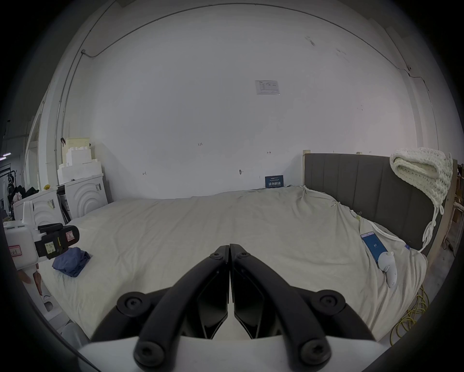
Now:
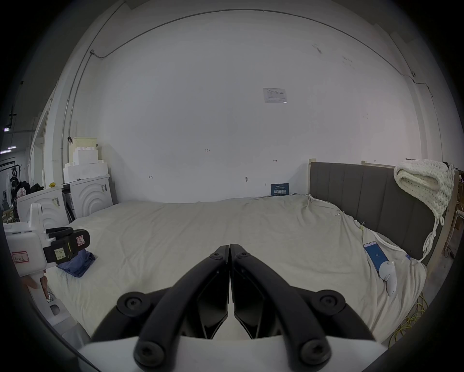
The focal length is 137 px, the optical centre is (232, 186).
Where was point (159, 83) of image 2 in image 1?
[150, 79]
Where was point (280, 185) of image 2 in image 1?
[275, 177]
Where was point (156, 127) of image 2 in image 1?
[148, 123]
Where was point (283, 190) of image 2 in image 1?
[278, 182]
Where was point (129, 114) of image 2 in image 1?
[121, 111]
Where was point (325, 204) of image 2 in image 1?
[320, 195]
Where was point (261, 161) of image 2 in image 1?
[255, 153]
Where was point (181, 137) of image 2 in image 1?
[174, 132]
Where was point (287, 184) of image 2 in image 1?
[282, 176]
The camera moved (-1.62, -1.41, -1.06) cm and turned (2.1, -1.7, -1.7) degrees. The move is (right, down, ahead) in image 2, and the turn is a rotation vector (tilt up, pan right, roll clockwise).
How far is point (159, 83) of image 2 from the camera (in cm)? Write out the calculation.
Match in image 1: (150, 79)
Lens distortion: too large to triangulate
Estimated depth ≈ 109.3 cm
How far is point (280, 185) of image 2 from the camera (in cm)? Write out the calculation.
Match in image 1: (275, 177)
Lens distortion: small
With the camera's turn undone = (275, 177) rotated by (-2.1, 1.7, 1.7) degrees = (280, 183)
Disparity in y = 183 - 185 = -2 px, too small to triangulate
Estimated depth ≈ 123.1 cm
